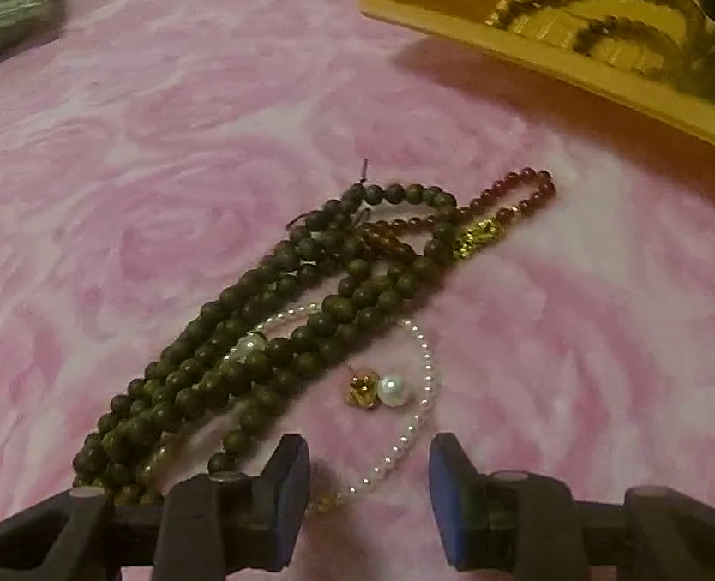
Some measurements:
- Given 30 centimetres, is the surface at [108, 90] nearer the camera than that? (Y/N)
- N
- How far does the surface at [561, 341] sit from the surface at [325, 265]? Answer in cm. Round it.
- approximately 8 centimetres
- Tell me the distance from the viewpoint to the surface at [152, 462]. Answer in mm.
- approximately 177 millimetres
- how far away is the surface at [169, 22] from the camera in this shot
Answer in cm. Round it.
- approximately 52 centimetres
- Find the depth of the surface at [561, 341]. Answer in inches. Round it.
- approximately 7 inches
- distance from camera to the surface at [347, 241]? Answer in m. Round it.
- approximately 0.22 metres
